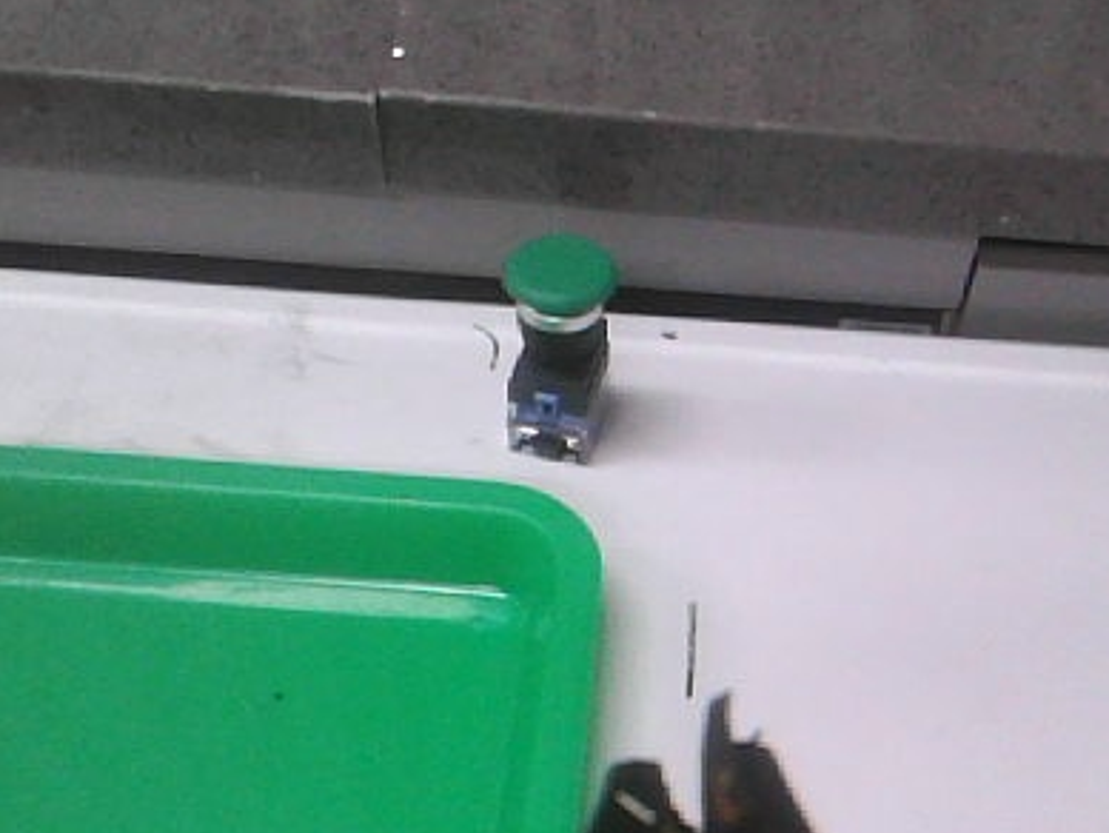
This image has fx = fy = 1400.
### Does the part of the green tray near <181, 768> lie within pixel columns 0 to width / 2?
yes

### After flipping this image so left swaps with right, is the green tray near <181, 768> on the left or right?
right

